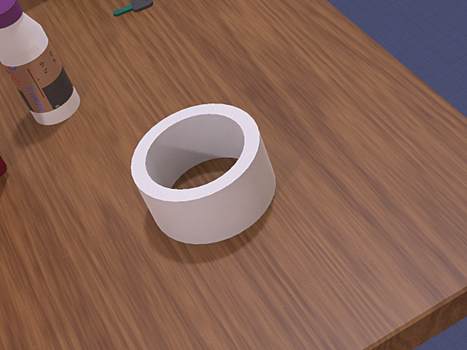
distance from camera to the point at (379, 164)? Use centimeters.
I'd estimate 66.1 cm.

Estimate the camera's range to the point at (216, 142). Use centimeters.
Depth: 70.1 cm.

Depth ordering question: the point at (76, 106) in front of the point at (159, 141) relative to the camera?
No

